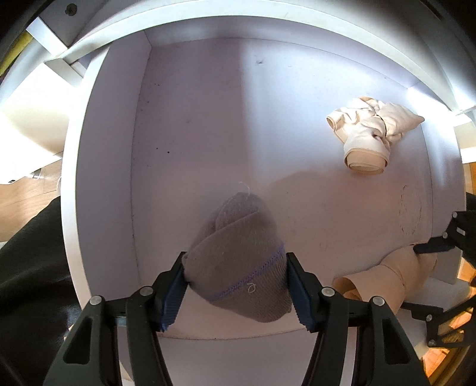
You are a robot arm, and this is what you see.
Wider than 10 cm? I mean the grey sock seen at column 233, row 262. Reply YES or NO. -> NO
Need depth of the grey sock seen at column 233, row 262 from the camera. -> 9.2 cm
